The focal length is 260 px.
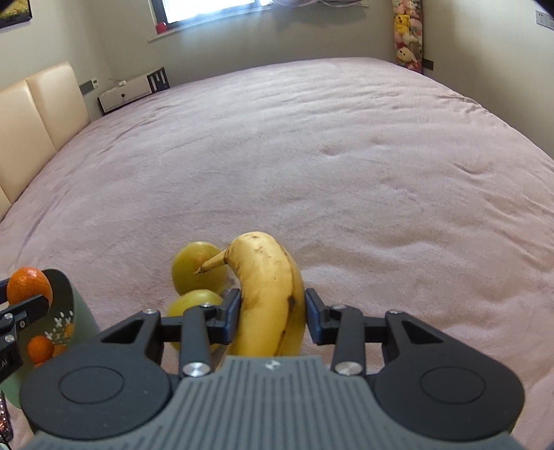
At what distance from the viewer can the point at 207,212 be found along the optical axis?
0.393 metres

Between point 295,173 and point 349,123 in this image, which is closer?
point 295,173

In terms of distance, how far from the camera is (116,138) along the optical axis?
2.735 ft

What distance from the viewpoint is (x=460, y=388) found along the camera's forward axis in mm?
41

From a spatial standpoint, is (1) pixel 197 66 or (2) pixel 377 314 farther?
(1) pixel 197 66

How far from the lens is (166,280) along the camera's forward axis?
0.313 metres

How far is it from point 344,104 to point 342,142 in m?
0.243

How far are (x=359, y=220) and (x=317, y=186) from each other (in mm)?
95

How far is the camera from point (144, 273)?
32.7cm

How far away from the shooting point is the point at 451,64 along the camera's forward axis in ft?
4.355

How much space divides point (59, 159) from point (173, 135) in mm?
806

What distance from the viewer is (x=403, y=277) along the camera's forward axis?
0.254 metres

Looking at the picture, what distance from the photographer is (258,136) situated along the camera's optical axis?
55.2 centimetres

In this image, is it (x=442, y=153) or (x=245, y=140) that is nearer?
(x=442, y=153)

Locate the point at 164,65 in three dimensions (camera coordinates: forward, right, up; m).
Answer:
(1.720, -0.930, 1.422)

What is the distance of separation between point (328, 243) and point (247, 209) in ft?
0.445

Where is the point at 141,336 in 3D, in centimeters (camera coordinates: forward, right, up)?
(6.9, -4.1, -3.2)
